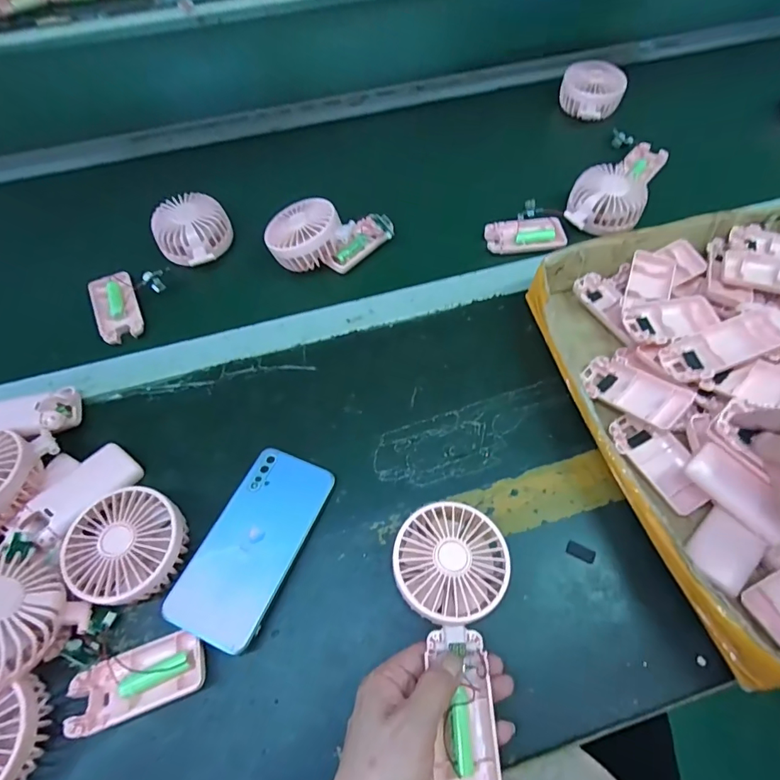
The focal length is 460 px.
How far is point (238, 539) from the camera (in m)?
0.394
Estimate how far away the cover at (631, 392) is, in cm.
43.6
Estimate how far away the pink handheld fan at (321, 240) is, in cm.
54.3
